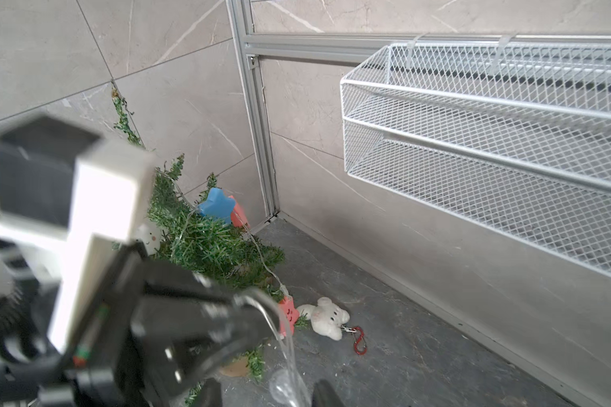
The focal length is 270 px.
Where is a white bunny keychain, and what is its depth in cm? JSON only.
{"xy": [328, 317], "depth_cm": 51.5}
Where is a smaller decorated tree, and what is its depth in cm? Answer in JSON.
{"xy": [203, 243], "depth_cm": 32.5}
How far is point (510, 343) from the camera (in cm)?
46.6
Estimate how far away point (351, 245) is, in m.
0.672
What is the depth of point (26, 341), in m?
0.133
